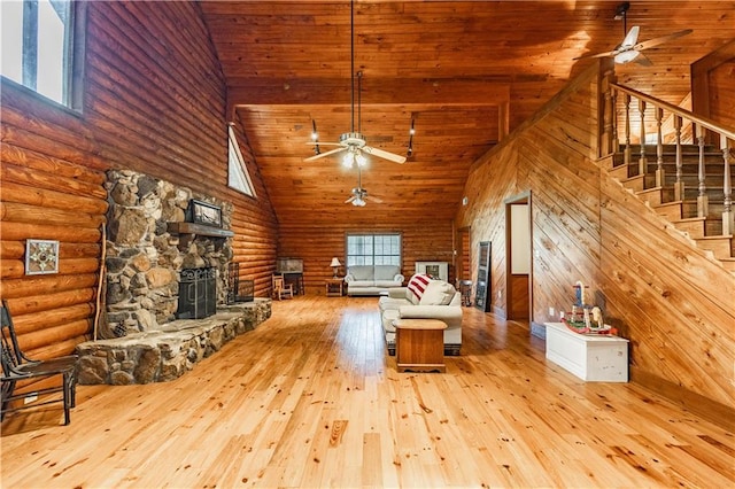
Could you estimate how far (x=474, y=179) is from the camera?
848cm

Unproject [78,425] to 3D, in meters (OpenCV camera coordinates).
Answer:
(-2.11, 1.32, 2.52)

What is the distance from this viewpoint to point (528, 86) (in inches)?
275

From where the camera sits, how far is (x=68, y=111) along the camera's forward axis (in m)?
3.18

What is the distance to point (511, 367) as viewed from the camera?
3773 mm

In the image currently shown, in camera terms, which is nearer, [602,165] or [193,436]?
[193,436]

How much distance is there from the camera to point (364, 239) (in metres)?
11.3

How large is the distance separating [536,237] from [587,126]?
177 cm

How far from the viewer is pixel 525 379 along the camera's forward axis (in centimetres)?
343

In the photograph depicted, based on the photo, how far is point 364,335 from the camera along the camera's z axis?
208 inches

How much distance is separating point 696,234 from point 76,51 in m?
5.76

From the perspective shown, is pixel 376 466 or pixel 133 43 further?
pixel 133 43

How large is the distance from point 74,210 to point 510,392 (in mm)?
4353

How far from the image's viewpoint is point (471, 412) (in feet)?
8.87

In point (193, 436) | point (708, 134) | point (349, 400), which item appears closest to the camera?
point (193, 436)

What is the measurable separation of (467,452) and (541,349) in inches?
111

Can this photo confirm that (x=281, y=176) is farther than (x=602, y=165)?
Yes

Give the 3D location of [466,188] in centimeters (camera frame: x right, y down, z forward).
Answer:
(266, -149, 927)

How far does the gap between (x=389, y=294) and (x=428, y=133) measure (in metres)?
4.02

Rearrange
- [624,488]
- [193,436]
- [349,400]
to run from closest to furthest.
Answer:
[624,488] < [193,436] < [349,400]

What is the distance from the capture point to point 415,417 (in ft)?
8.64

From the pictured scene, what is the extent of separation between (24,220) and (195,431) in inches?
85.6

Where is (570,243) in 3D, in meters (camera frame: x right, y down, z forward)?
(2.57, -0.01, 4.39)
